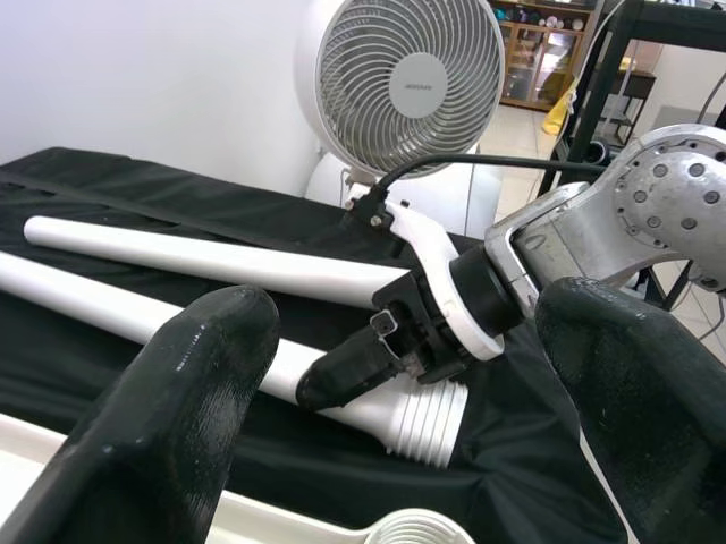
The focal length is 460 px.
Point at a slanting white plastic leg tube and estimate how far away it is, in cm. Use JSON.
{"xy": [334, 280], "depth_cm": 32.2}
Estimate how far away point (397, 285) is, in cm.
24.2
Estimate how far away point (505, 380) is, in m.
0.321
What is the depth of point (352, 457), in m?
0.257
